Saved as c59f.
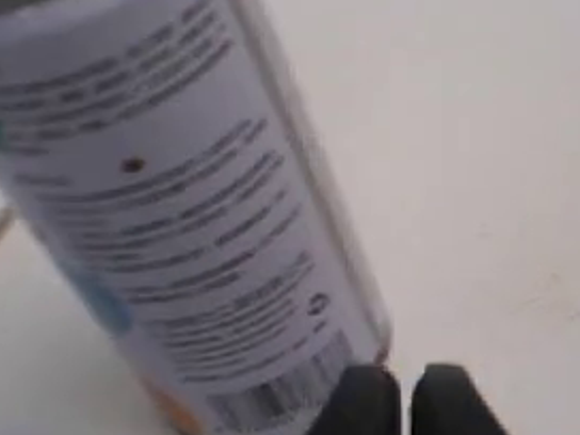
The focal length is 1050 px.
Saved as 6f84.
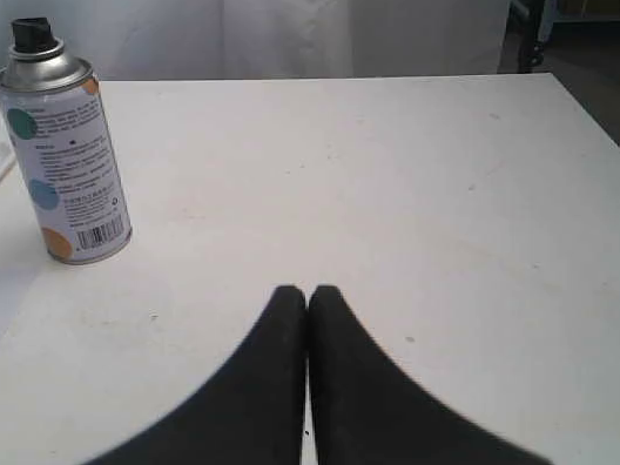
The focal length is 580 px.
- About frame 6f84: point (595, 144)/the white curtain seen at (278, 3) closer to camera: Point (595, 144)
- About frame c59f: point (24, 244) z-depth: 31.7 cm
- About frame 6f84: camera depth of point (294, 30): 80.0 cm
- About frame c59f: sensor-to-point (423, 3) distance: 35.1 cm
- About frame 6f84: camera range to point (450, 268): 40.8 cm
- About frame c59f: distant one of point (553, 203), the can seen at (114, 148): Point (553, 203)
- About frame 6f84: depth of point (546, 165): 52.0 cm
